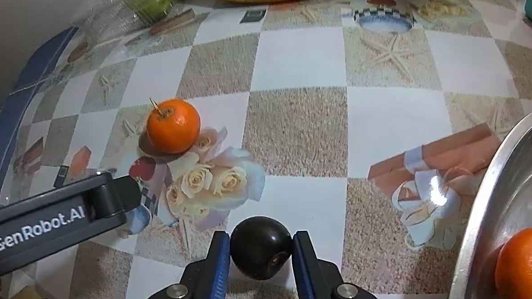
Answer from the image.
width of the small orange at <172, 126>?
3.6 centimetres
what depth is the small orange at <172, 126> at
16.7 centimetres
